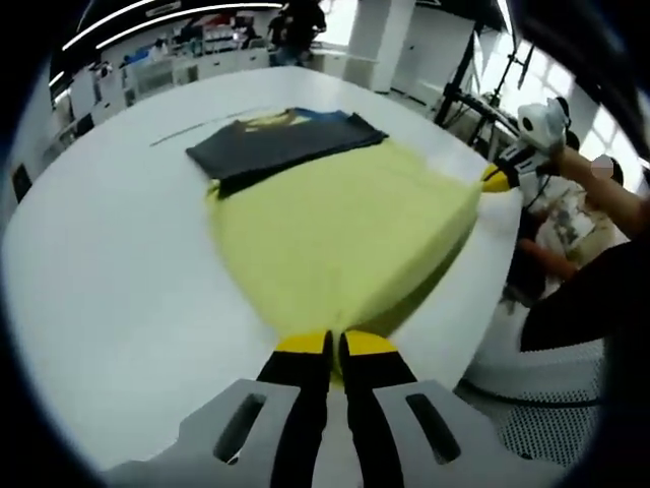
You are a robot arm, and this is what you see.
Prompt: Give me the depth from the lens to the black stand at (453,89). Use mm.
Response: Approximately 577 millimetres.

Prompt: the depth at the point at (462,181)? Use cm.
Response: 35.6 centimetres or so.

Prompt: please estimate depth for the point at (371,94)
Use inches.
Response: Around 25.1 inches.

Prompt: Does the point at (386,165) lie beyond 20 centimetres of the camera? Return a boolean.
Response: true

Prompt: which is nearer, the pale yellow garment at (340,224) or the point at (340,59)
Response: The pale yellow garment at (340,224) is nearer.

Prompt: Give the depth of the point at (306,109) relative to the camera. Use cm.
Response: That's 40.7 centimetres.

